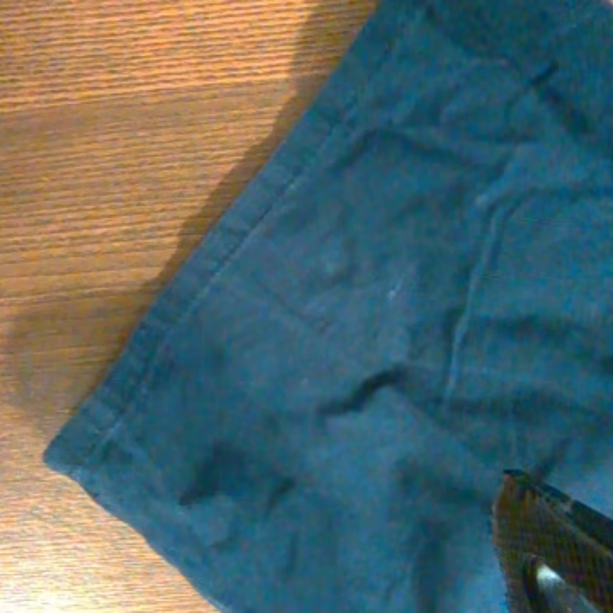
Q: Along the approach direction, how far must the gripper still advance to reach the navy shorts located at (467, 303)?
A: 12.6 cm
Q: Need to know: does aligning with the navy shorts located at (467, 303) require a leftward move of the jaws?
A: No
